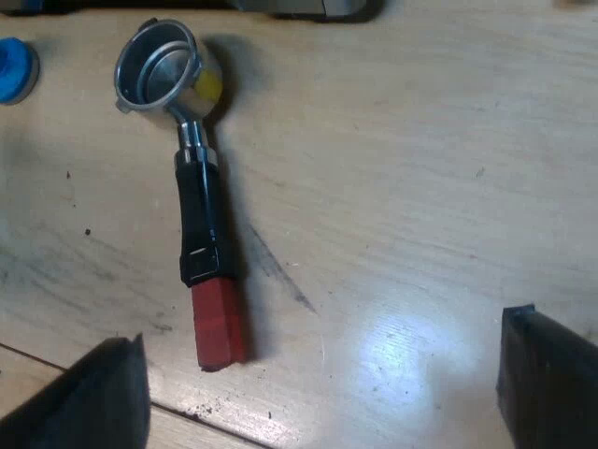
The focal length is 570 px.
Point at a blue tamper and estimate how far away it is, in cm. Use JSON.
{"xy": [14, 70], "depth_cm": 41.8}
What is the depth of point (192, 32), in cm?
38.6
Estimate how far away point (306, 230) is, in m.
0.328
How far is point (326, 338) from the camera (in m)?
0.311
